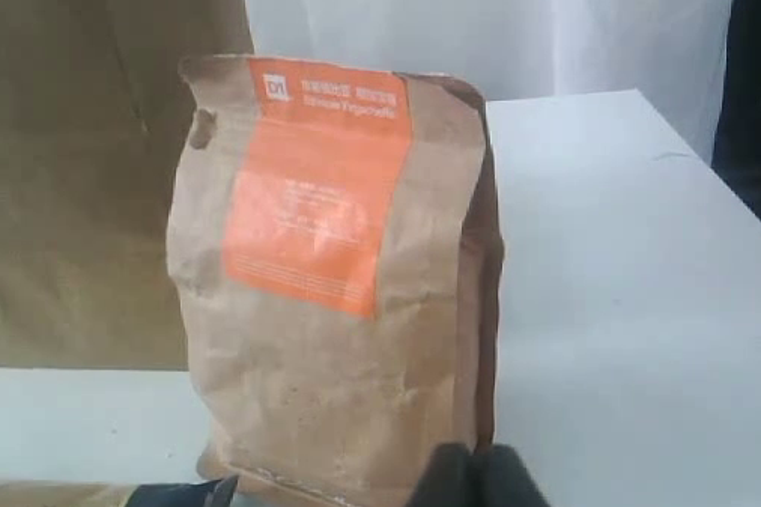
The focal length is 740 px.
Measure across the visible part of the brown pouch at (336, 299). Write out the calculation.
Real size ≈ 13.5 cm
Edges: (179, 291), (497, 309)
Apparent size = √((497 - 179)² + (309 - 291)²) = 319 px
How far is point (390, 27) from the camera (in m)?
0.760
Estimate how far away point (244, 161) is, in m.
0.285
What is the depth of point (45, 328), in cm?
41.0
